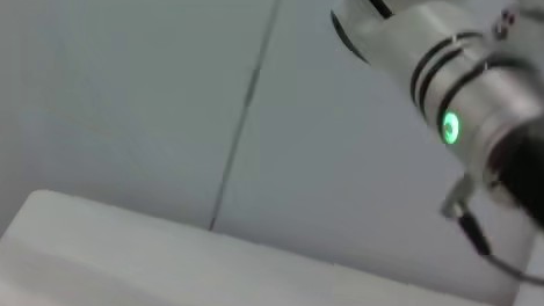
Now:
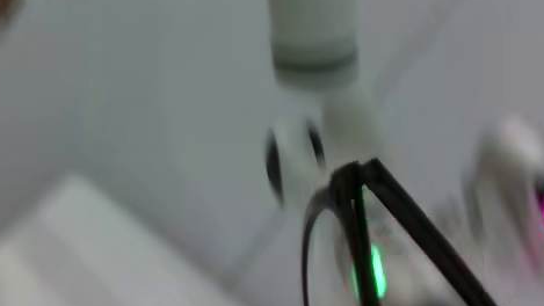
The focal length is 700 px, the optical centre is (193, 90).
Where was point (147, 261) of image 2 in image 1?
[128, 233]
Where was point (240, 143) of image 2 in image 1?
[170, 94]
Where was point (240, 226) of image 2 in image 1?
[201, 168]
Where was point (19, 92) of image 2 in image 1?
out of view
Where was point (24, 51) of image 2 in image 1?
out of view
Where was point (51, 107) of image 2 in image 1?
out of view
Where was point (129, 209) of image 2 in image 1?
[95, 196]
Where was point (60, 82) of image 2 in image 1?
out of view
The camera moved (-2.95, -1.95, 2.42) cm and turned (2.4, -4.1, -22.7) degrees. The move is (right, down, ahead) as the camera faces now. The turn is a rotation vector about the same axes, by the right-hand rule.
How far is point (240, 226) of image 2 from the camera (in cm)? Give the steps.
Same point in image 1: (201, 168)
Lens distortion: small
Corrected for the turn = (201, 168) rotated by (-2.4, 4.1, 22.7) degrees = (213, 204)
Shift in x = 213 - 240 = -27 px
Pixels from centre = 213 - 193 = 20 px
Depth = (focal length * move right - pixels from centre * move ahead) / shift = (700 * (-2.95) - 20 * 2.42) / (-27) = (-2065 - 48.4) / (-27) = -2113.4 / (-27) = 78.3 cm
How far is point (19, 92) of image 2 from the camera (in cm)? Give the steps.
Same point in image 1: out of view, so can't triangulate
Depth: about 78.8 cm
